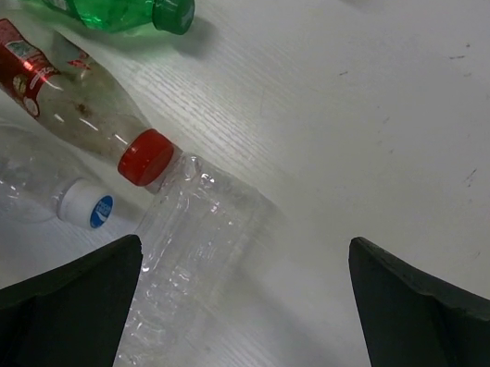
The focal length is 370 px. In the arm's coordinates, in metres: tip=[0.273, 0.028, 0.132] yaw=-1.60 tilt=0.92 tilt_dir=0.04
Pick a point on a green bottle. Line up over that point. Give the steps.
Green bottle: at (112, 6)
Going straight down, the gripper lands at: (265, 232)
Offset right in the picture ≈ -0.098 m
Offset up in the picture ≈ 0.149 m
Picture right, in the arm's axes = (cos(yaw), sin(yaw)) = (cos(-1.60), sin(-1.60)) = (-0.029, -1.000)
Picture up, in the arm's axes = (-sin(yaw), cos(yaw)) = (1.000, -0.029)
Move = offset right × picture right + offset up × picture up = -0.098 × (-0.029, -1.000) + 0.149 × (1.000, -0.029) = (0.152, 0.094) m
Goal = tip + move = (0.273, 0.028) + (0.152, 0.094) = (0.425, 0.122) m
Length of the move = √(0.152² + 0.094²) = 0.179 m
Already lined up (within 0.02 m)? 0.179 ≥ 0.02, so no
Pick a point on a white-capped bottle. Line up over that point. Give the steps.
White-capped bottle: at (21, 175)
Going straight down, the gripper lands at: (265, 232)
Offset right in the picture ≈ -0.175 m
Offset up in the picture ≈ 0.040 m
Picture right, in the arm's axes = (cos(yaw), sin(yaw)) = (cos(-1.60), sin(-1.60)) = (-0.029, -1.000)
Picture up, in the arm's axes = (-sin(yaw), cos(yaw)) = (1.000, -0.029)
Move = offset right × picture right + offset up × picture up = -0.175 × (-0.029, -1.000) + 0.040 × (1.000, -0.029) = (0.045, 0.174) m
Goal = tip + move = (0.273, 0.028) + (0.045, 0.174) = (0.318, 0.202) m
Length of the move = √(0.045² + 0.174²) = 0.180 m
Already lined up (within 0.02 m)? 0.180 ≥ 0.02, so no
